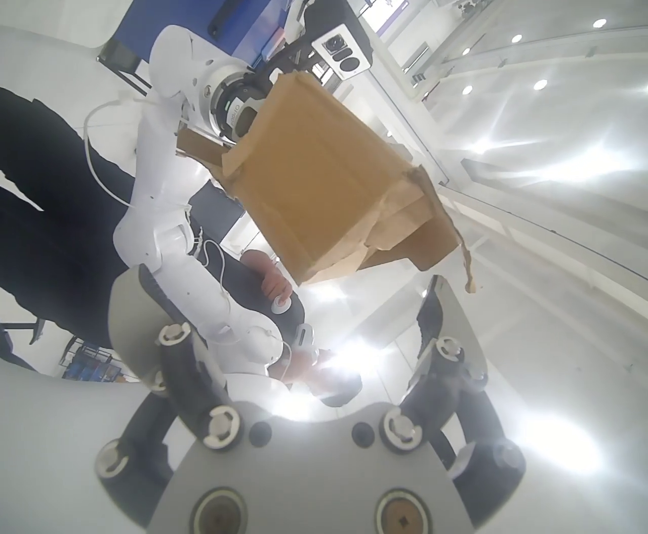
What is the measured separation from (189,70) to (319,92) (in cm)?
20.1

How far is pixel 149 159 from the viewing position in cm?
33.0

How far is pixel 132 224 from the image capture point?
410mm

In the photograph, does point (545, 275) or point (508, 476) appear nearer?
point (508, 476)

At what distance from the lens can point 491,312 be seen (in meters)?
4.349

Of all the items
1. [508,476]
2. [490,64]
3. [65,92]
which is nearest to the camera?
[508,476]

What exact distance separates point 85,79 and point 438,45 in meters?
6.838

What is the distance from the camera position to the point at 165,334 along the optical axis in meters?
0.076

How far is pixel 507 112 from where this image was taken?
177.05 inches

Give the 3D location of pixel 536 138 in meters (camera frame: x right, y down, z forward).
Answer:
(3.948, -2.293, 4.023)

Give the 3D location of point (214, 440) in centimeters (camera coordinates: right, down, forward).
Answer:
(-2.3, 3.9, 5.3)

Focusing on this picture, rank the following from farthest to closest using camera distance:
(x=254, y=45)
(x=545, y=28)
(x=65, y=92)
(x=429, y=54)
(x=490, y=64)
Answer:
(x=429, y=54)
(x=490, y=64)
(x=545, y=28)
(x=65, y=92)
(x=254, y=45)

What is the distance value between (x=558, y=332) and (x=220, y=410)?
500.8cm

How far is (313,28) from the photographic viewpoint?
0.178 m

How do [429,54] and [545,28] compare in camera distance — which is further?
[429,54]

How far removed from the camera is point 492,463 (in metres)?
0.061

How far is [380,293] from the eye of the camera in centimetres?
618.2

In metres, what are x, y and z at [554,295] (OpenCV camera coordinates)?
(3.792, 0.454, 3.616)

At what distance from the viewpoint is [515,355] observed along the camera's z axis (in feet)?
11.933

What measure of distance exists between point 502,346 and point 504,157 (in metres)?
3.622

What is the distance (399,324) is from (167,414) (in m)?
6.157

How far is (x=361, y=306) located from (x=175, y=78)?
6.429 m

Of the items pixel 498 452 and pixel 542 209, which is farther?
pixel 542 209
